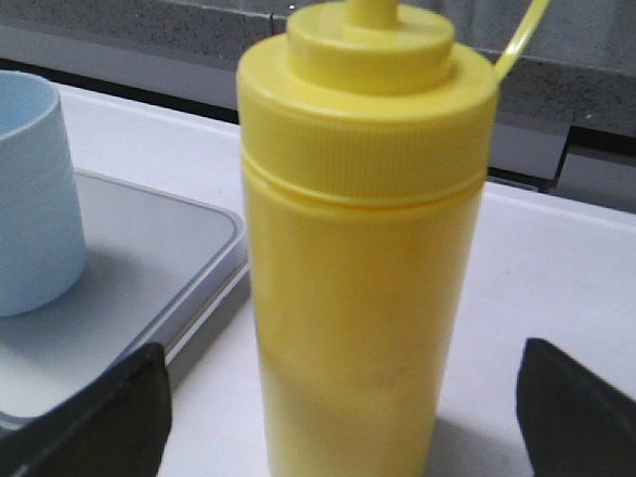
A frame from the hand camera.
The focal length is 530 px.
(1) How much left-right adjustment before the fingers are lined up with the cup? No need to be exact. Answer in a sentence.
Solution: Measured left/right from the fingertips, the cup sits 12 cm to the left.
(2) wrist camera vertical offset from the gripper's centerline to the bottle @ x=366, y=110
No need to be exact. Answer in a sentence.
Solution: Relative to where the jaws point in the wrist view, the bottle is 6 cm up.
(3) distance from camera to the bottle? No need to be exact. Answer in a sentence.
Solution: In this image, the depth of the bottle is roughly 11 cm.
